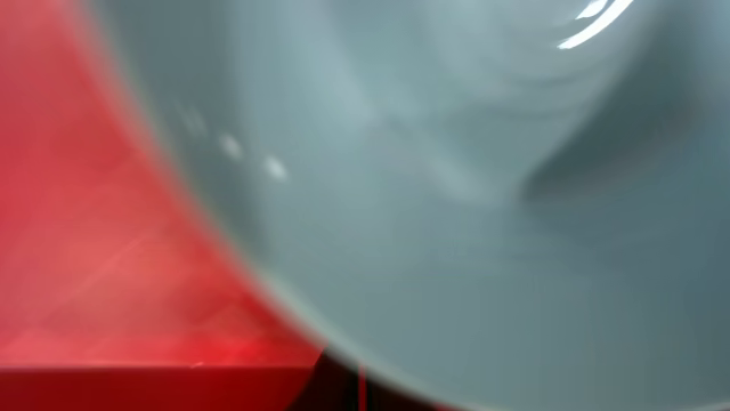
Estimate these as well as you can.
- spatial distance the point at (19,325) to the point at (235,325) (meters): 0.048
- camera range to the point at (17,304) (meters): 0.082
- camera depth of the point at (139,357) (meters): 0.093
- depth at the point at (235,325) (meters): 0.093
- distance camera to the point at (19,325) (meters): 0.084
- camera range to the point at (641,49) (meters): 0.075
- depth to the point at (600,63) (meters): 0.075
